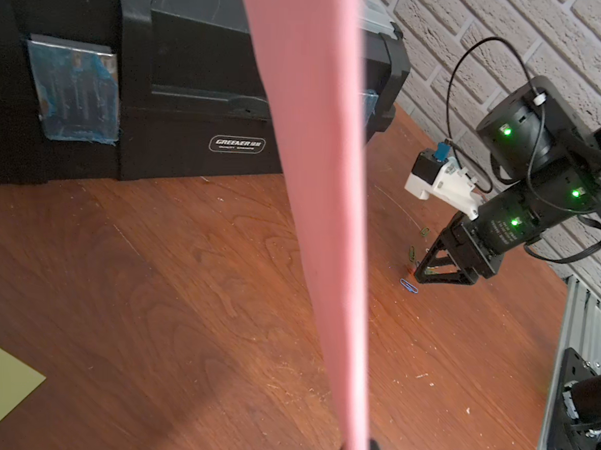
pixel (208, 431) camera distance: 27.7 centimeters
depth reading for pixel (37, 163): 32.8 centimeters
lens-to-pixel (120, 298) distance: 31.7 centimeters
